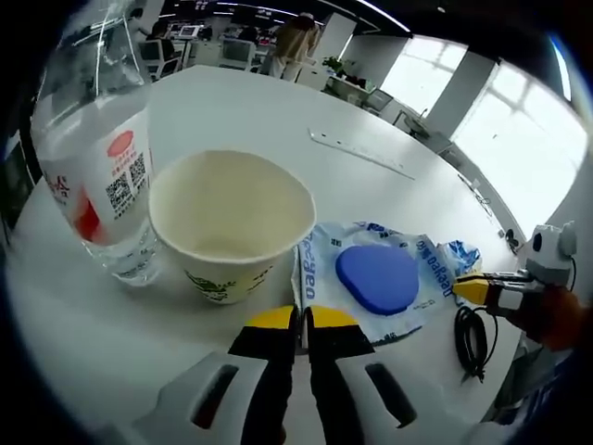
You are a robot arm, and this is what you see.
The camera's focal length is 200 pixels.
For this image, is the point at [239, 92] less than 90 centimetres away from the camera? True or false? True.
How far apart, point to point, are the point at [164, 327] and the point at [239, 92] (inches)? 19.9 inches.
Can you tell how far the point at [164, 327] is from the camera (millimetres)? 89 millimetres.
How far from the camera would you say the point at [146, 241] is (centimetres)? 8.0 centimetres.
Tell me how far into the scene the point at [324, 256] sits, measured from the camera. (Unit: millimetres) 165 millimetres.
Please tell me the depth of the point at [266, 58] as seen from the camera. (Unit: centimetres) 187.0 centimetres.
